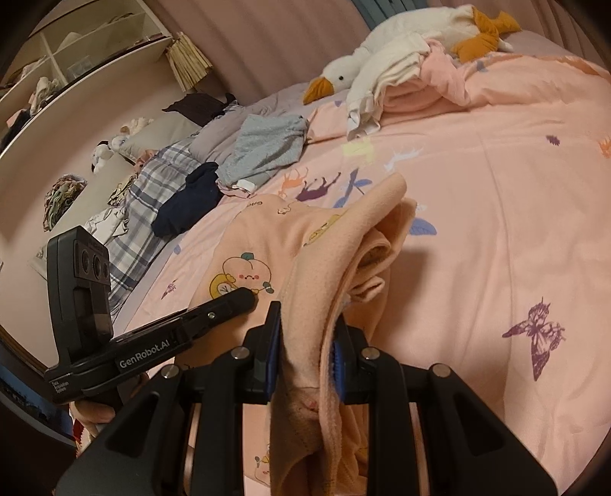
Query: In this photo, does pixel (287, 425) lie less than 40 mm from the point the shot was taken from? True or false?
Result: False
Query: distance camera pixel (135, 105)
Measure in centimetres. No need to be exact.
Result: Roughly 100 cm
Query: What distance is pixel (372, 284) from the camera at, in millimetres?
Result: Roughly 117 mm
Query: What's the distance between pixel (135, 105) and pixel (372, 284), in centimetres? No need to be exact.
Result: Roughly 173 cm
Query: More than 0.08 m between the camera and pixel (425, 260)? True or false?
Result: True
